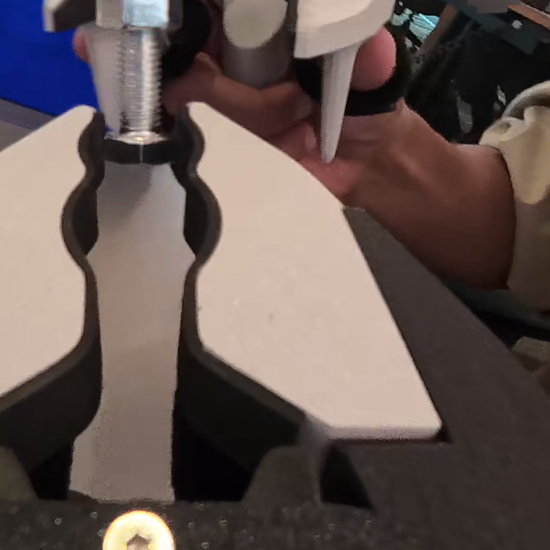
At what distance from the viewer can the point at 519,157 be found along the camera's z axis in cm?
42.4

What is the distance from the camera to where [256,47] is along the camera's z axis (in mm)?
213

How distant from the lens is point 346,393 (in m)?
0.07

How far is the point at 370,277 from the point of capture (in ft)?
0.29

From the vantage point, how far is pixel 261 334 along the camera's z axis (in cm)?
7.8

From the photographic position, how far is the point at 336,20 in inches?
4.70
